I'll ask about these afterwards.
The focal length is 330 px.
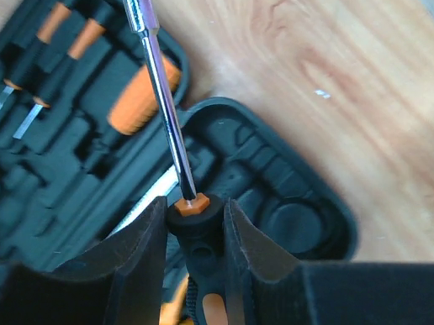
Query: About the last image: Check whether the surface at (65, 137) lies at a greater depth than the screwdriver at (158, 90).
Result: yep
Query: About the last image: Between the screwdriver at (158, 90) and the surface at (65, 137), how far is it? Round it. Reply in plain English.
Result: Estimated: 16 centimetres.
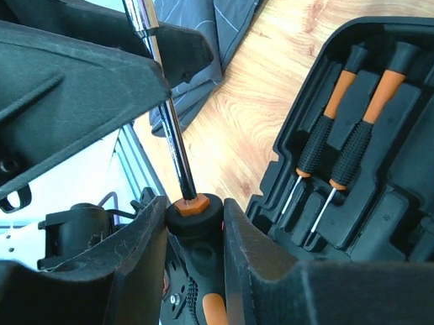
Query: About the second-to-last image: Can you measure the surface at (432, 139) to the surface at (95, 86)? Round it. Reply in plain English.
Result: Looks like 24 centimetres.
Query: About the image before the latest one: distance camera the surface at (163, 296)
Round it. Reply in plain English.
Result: Roughly 24 centimetres from the viewpoint.
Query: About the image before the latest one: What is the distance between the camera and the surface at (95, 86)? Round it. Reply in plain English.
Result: About 25 centimetres from the camera.
